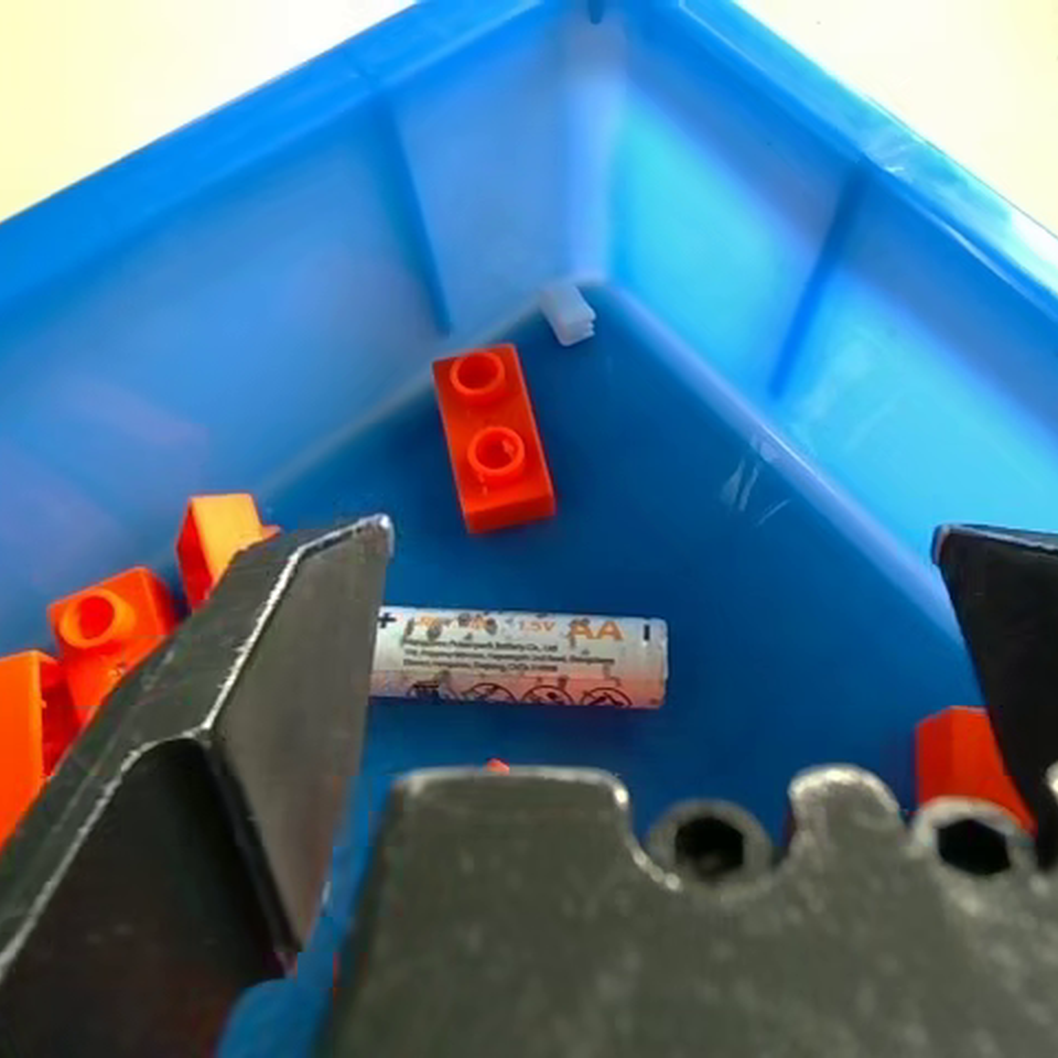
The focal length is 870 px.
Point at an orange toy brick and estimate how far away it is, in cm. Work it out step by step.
Position in the image: (486, 406)
Endpoints: (470, 354), (513, 523)
Apparent size = √((513 − 470)² + (523 − 354)²) = 174 px
True size ≈ 3.1 cm
Distance = focal length × true size ÷ apparent size = 870 × 3.1 ÷ 174 = 15.5 cm
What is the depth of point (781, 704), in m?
0.138
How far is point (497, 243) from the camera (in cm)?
15.2
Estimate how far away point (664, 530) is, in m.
0.152
